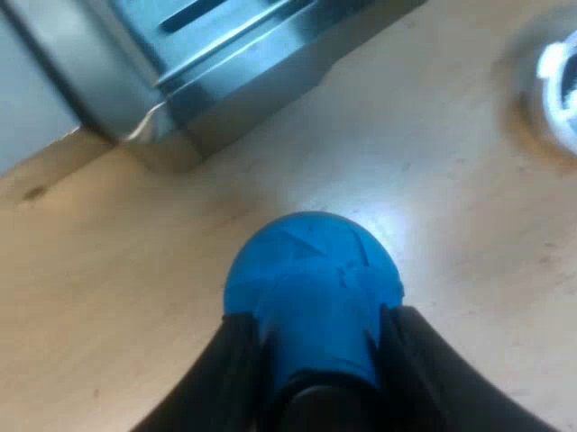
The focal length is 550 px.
[request] Would the spot at (x=471, y=18) be more than 60 centimeters from the camera in this shot?
A. No B. Yes
[reply] A
[request] the spot at (x=270, y=87) further than 30 centimeters from cam
A. No B. Yes
[reply] A
[request] Relative to the camera, is the espresso machine near (x=244, y=80) nearer than the blue tamper near (x=311, y=270)?
A. Yes B. No
[reply] B
[request] distance camera the wooden table near (x=451, y=180)
A. 47.5 centimeters B. 25.3 centimeters
[reply] B
[request] the spot at (x=1, y=318) vs the spot at (x=80, y=137), which is further away
A. the spot at (x=1, y=318) B. the spot at (x=80, y=137)
[reply] A
[request] How far from the camera would you say the spot at (x=478, y=202) is?
A. 25.4 centimeters B. 8.0 centimeters C. 17.3 centimeters D. 11.7 centimeters
[reply] A
[request] I'd like to know which is nearer the camera: the spot at (x=268, y=121) or the spot at (x=78, y=110).
A. the spot at (x=268, y=121) B. the spot at (x=78, y=110)
[reply] B
